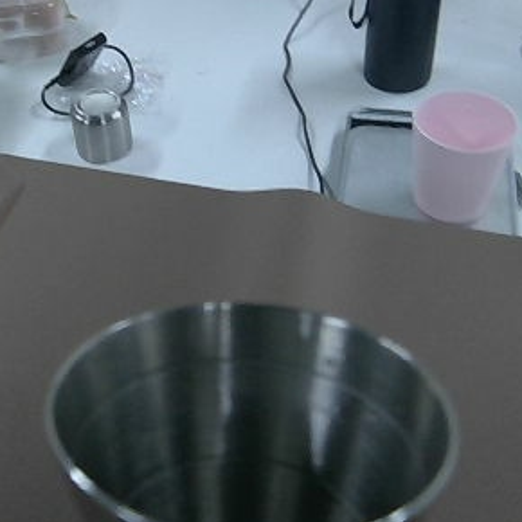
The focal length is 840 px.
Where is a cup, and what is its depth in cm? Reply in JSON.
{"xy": [465, 128], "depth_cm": 62.3}
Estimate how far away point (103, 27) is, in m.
1.019
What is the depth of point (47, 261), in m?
0.580
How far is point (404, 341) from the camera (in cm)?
50.1
